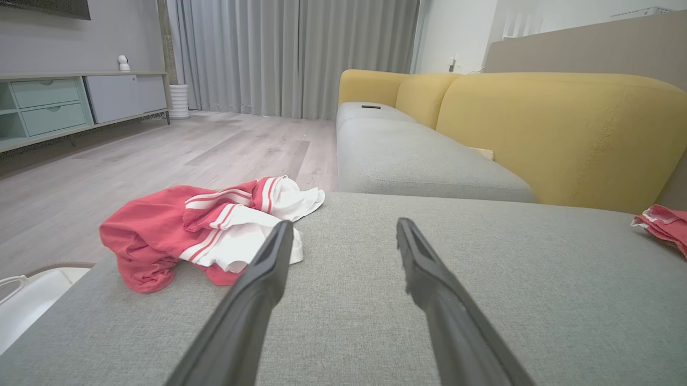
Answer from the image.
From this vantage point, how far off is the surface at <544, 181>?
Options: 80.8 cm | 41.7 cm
80.8 cm
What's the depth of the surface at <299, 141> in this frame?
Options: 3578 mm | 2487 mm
2487 mm
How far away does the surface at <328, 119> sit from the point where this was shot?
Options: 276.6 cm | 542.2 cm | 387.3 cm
387.3 cm
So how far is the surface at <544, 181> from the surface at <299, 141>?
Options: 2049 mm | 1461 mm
2049 mm
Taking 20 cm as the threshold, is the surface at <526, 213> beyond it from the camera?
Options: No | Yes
Yes
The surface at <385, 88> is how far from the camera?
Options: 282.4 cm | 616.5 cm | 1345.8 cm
282.4 cm
